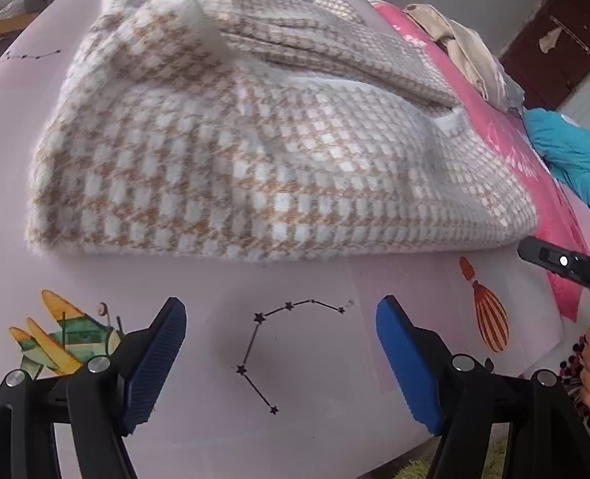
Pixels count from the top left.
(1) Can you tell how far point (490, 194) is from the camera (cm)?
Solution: 27.5
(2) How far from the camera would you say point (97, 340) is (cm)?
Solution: 11.0
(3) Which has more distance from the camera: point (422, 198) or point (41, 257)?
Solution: point (422, 198)
